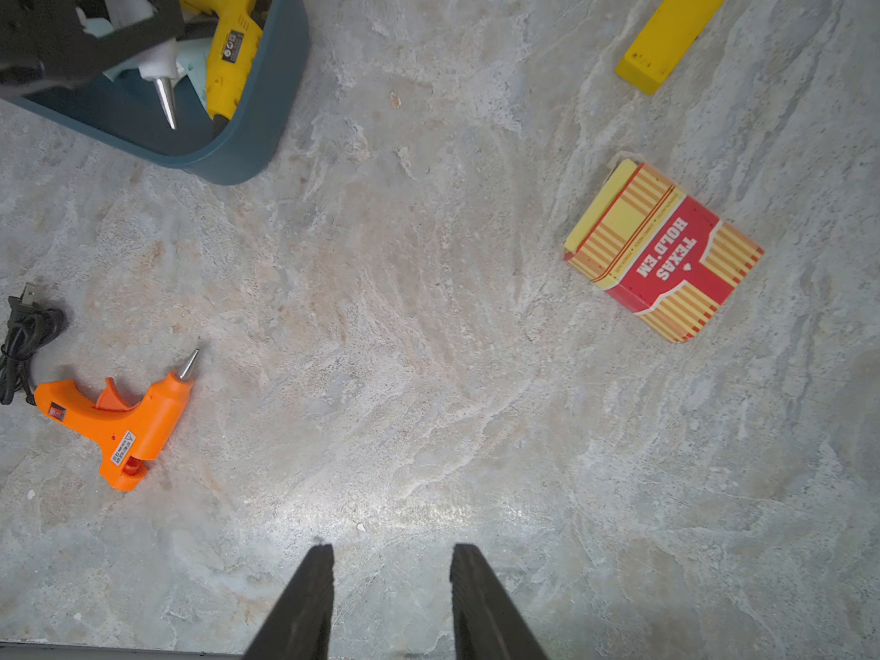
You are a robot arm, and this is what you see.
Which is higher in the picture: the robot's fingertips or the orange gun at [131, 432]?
the orange gun at [131, 432]
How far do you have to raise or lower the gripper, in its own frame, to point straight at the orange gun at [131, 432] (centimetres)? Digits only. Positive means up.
-9.9
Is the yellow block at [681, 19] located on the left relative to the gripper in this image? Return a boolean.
false
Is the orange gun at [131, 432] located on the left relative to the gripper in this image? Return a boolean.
true
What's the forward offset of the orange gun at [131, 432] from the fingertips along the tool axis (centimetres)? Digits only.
17.3
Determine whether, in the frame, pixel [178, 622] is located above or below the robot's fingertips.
below
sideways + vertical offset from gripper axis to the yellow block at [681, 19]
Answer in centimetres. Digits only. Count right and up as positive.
18.1, 15.8
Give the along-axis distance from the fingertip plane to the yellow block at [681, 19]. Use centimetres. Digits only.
23.8
